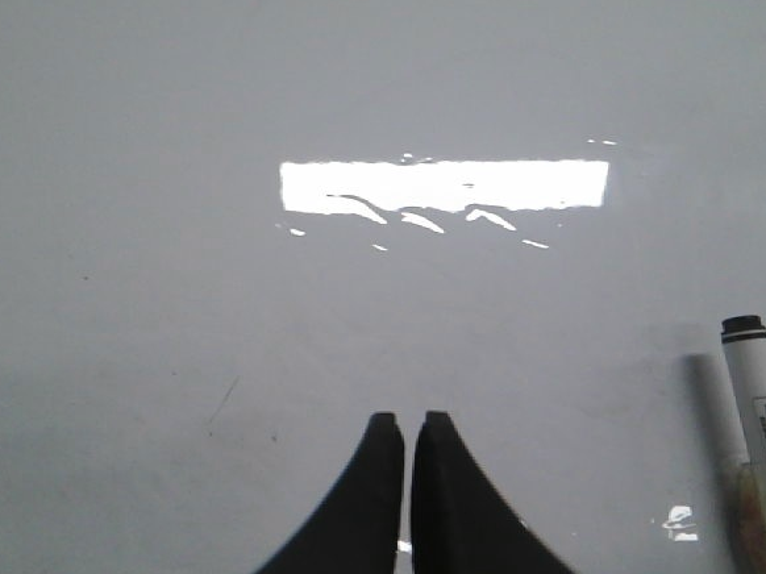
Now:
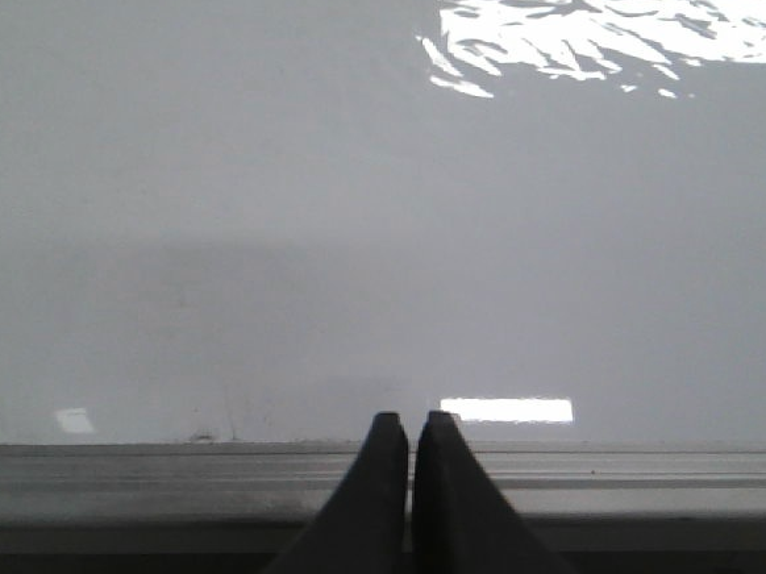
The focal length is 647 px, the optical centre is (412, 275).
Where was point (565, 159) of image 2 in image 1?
hidden
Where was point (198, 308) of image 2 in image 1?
out of view
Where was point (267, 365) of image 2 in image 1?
out of view
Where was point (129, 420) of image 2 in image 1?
out of view
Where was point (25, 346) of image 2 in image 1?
out of view
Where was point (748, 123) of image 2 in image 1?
hidden
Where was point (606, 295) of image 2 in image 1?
out of view
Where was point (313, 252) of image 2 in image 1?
out of view
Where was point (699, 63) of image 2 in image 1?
hidden
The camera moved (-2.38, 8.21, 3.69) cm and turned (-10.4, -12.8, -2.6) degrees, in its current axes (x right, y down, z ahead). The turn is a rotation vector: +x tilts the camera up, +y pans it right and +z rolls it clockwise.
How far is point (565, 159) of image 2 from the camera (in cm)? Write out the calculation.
In image 1: hidden, so can't triangulate
Depth ≈ 18.4 cm
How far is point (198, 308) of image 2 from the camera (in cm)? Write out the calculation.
In image 1: out of view, so can't triangulate
Depth ≈ 18.0 cm
